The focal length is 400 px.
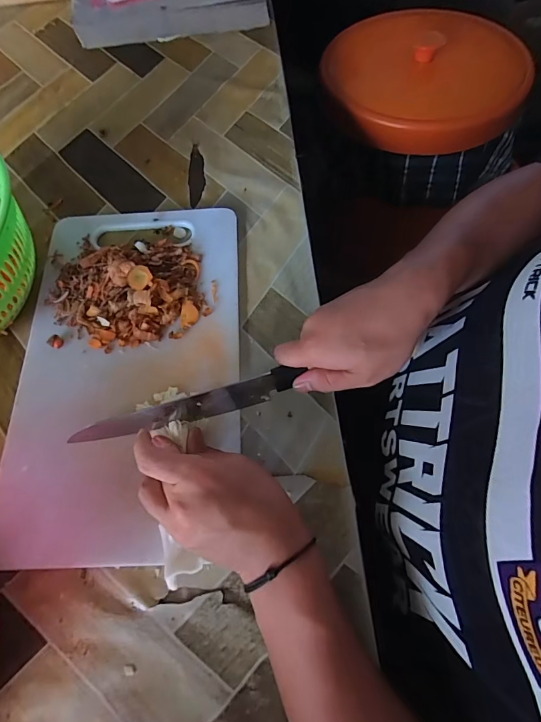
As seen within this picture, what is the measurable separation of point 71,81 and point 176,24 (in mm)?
173

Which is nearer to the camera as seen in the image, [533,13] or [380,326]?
[380,326]

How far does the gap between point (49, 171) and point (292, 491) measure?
1.467 ft

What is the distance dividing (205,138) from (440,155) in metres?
0.37

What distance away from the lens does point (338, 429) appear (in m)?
0.35

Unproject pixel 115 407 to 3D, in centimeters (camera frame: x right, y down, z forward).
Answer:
(-13.6, 3.7, 34.8)

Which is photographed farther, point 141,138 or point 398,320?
point 141,138

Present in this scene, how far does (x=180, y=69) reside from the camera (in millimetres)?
497

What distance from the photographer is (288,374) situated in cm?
31.7

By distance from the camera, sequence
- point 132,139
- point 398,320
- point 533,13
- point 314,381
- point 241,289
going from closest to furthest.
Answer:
point 398,320 < point 314,381 < point 241,289 < point 132,139 < point 533,13

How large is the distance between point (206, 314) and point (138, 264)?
3.35 inches

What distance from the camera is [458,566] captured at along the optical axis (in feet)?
0.77

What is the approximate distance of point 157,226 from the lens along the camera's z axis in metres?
0.41

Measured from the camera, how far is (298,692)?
0.821 feet

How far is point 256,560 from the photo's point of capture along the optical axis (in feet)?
0.87

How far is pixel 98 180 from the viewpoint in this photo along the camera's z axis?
0.44 metres

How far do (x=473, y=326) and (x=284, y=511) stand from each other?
17.9 cm

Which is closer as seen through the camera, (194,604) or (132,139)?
(194,604)

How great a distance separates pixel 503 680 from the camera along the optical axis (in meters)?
0.22

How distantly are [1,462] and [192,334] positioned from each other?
188 millimetres

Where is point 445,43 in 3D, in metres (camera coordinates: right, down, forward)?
(0.278, -0.506, 0.582)

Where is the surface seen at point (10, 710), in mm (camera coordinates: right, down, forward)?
(-176, 230, 294)

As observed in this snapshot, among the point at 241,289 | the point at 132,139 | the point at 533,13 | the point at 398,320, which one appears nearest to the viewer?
the point at 398,320
